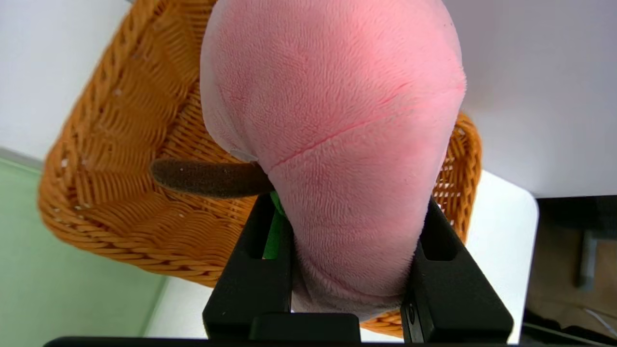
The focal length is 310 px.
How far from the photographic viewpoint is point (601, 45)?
183 millimetres

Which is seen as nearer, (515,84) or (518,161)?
(515,84)

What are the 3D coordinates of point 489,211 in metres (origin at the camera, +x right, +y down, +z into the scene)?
(0.220, 0.044, 0.384)

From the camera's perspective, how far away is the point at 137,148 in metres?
0.240

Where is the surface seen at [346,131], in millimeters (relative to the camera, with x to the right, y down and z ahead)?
(8, -9, 66)

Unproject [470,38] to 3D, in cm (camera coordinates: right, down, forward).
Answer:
(10.6, -9.1, 20.6)

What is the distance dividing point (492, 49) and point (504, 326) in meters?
0.205

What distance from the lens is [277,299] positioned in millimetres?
67

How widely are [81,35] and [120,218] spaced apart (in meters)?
0.183

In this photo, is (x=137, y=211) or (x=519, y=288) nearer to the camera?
(x=137, y=211)

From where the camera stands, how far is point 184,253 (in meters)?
0.200

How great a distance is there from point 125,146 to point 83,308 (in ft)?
0.442

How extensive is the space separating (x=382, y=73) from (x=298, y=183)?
0.030m

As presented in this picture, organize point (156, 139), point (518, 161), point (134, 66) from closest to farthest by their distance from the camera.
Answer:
point (134, 66)
point (156, 139)
point (518, 161)

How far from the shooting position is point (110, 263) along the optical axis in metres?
0.253

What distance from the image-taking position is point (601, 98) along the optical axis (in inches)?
8.70

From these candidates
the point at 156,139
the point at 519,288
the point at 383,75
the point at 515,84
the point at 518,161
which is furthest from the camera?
the point at 519,288

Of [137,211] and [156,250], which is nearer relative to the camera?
[156,250]

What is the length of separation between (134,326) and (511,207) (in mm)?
433

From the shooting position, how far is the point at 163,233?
0.212 metres

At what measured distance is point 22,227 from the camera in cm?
23.9

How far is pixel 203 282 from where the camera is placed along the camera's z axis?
0.644 feet

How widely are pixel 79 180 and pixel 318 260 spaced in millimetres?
180
